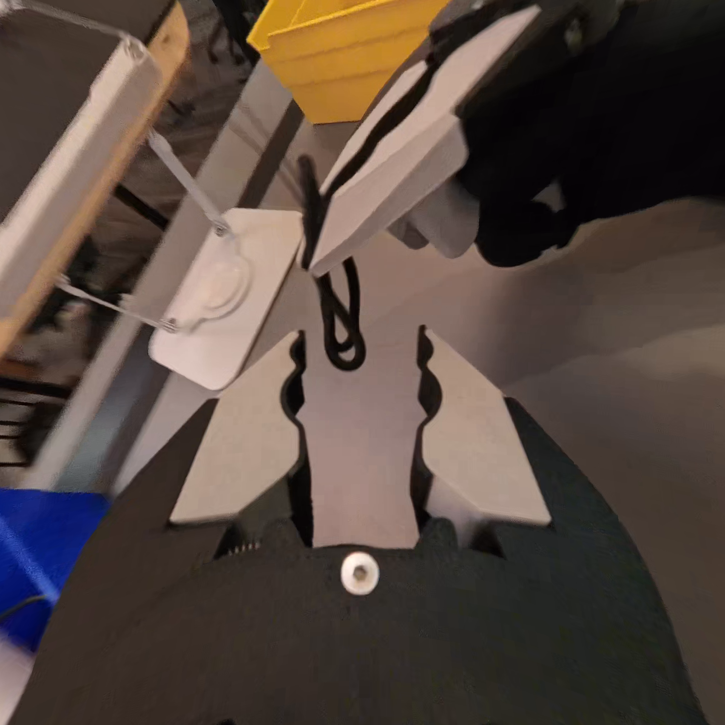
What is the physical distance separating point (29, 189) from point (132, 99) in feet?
0.304

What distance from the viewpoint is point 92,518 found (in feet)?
0.953

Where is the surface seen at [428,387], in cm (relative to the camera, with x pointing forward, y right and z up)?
(10.2, 2.2, -0.8)

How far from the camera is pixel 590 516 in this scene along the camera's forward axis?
61 millimetres

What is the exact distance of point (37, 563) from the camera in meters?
0.204

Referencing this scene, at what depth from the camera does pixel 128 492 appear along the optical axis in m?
0.065

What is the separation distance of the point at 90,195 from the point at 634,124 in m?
0.316

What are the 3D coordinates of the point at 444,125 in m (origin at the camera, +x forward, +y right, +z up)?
(0.090, 0.024, 0.070)

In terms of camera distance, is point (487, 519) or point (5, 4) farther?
point (5, 4)

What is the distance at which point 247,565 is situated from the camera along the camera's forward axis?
0.164 feet

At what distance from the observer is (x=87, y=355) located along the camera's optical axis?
1.820 meters

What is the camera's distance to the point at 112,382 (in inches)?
16.27

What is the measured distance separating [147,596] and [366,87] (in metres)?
0.423

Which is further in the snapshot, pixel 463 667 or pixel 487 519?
pixel 487 519

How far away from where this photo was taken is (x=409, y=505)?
216 millimetres

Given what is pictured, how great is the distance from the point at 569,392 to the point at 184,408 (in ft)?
1.192

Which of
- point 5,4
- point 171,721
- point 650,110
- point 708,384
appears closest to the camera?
point 171,721
